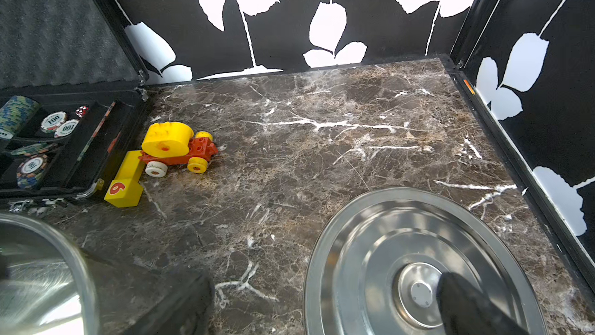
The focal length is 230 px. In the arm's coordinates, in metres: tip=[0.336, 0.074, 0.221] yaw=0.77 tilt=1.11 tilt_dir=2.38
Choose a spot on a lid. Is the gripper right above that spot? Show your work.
Lid: at (400, 236)
Spot straight below the gripper: (335, 316)
Error right in the picture ≈ 0.084 m
Error up in the picture ≈ 0.079 m
Picture right, in the arm's axes = (cos(yaw), sin(yaw)) = (cos(0.77), sin(0.77)) = (0.718, 0.696)
Picture up, in the arm's axes = (-sin(yaw), cos(yaw)) = (-0.696, 0.718)
Move = error right × picture right + error up × picture up = 0.084 × (0.718, 0.696) + 0.079 × (-0.696, 0.718) = (0.005, 0.115) m
Goal = tip + move = (0.336, 0.074) + (0.005, 0.115) = (0.341, 0.189) m
Distance to move = √(0.005² + 0.115²) = 0.115 m
Lined up (within 0.02 m)? 0.115 ≥ 0.02, so no
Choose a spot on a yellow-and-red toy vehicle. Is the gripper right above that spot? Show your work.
Yellow-and-red toy vehicle: at (172, 145)
Spot straight below the gripper: (335, 316)
Error right in the picture ≈ -0.233 m
Error up in the picture ≈ 0.187 m
Picture right, in the arm's axes = (cos(yaw), sin(yaw)) = (cos(0.77), sin(0.77)) = (0.718, 0.696)
Picture up, in the arm's axes = (-sin(yaw), cos(yaw)) = (-0.696, 0.718)
Move = error right × picture right + error up × picture up = -0.233 × (0.718, 0.696) + 0.187 × (-0.696, 0.718) = (-0.297, -0.028) m
Goal = tip + move = (0.336, 0.074) + (-0.297, -0.028) = (0.039, 0.046) m
Distance to move = √((-0.297)² + (-0.028)²) = 0.298 m
Lined up (within 0.02 m)? 0.298 ≥ 0.02, so no
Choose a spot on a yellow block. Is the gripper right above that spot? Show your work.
Yellow block: at (123, 193)
Spot straight below the gripper: (335, 316)
Error right in the picture ≈ -0.294 m
Error up in the picture ≈ 0.129 m
Picture right, in the arm's axes = (cos(yaw), sin(yaw)) = (cos(0.77), sin(0.77)) = (0.718, 0.696)
Picture up, in the arm's axes = (-sin(yaw), cos(yaw)) = (-0.696, 0.718)
Move = error right × picture right + error up × picture up = -0.294 × (0.718, 0.696) + 0.129 × (-0.696, 0.718) = (-0.301, -0.112) m
Goal = tip + move = (0.336, 0.074) + (-0.301, -0.112) = (0.035, -0.038) m
Distance to move = √((-0.301)² + (-0.112)²) = 0.321 m
Lined up (within 0.02 m)? 0.321 ≥ 0.02, so no
